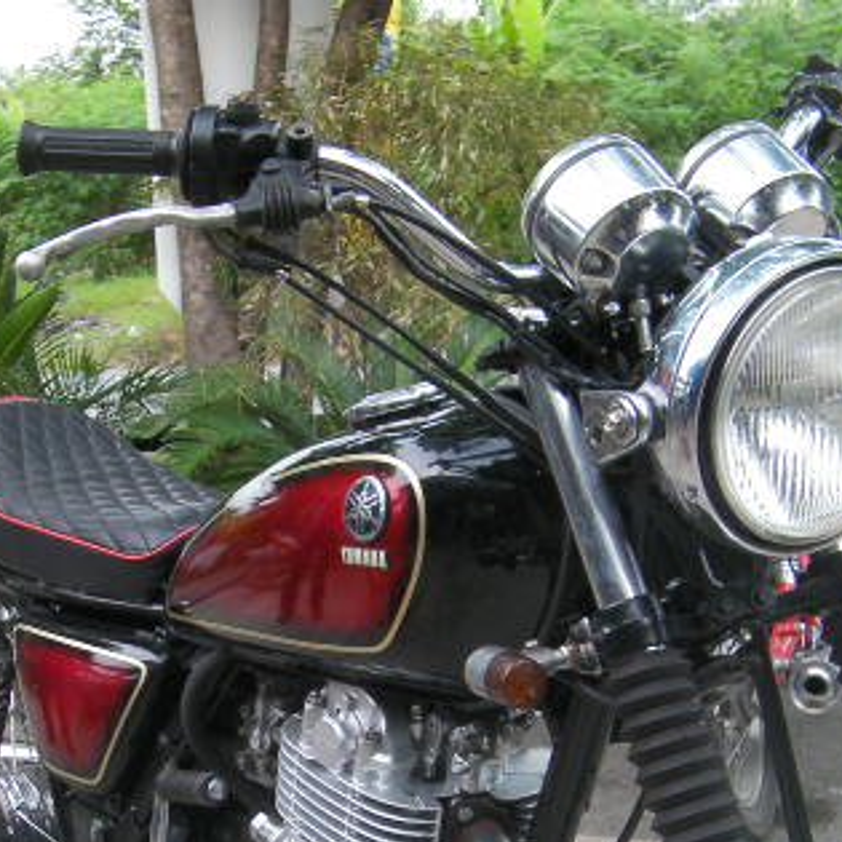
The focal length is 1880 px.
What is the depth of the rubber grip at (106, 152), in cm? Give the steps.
Edge pixels: (16, 148), (176, 150)
Actual size: about 11.5 cm
Size in the image = sqrt((176 - 16)^2 + (150 - 148)^2) = 160 px
Distance from the camera = focal length * actual size / size in the image = 1880 * 11.5 / 160 = 135.1 cm
